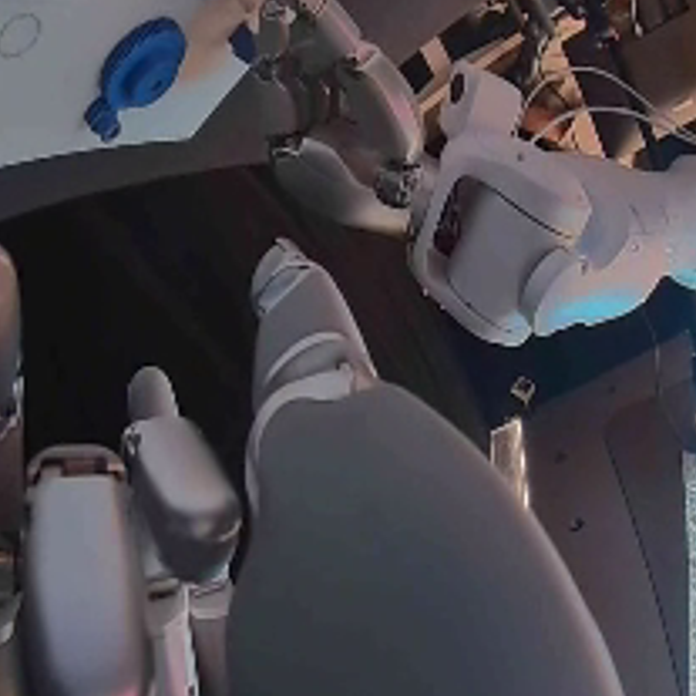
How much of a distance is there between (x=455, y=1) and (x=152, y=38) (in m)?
0.496

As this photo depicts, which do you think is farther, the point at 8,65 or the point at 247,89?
the point at 247,89

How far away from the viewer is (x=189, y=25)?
0.283 m

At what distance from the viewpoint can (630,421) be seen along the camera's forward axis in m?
2.072

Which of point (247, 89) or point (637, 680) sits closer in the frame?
point (247, 89)

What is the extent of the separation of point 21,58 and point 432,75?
171.1 centimetres

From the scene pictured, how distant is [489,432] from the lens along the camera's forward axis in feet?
9.276

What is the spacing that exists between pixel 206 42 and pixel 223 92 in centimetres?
9.3

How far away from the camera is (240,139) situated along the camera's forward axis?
0.576 m

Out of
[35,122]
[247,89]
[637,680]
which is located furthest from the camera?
[637,680]

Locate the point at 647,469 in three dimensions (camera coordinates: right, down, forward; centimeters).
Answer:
(135.2, 36.6, 177.7)

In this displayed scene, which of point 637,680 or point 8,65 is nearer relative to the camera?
point 8,65

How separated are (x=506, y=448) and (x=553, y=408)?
35.4 cm

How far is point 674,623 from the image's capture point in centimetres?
119.5

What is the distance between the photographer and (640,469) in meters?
1.801

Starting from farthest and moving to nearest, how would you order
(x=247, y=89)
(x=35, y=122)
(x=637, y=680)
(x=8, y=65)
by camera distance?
1. (x=637, y=680)
2. (x=247, y=89)
3. (x=35, y=122)
4. (x=8, y=65)

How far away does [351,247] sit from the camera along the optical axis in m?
1.861

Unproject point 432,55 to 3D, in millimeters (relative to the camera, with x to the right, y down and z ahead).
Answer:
(338, -907, 1653)

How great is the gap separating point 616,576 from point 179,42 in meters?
1.850

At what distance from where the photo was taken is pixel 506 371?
2.757 m

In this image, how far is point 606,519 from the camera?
5.605ft

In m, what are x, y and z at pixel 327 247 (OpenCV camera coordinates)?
(-0.068, -0.292, 1.632)

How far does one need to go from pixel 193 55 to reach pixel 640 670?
1675mm
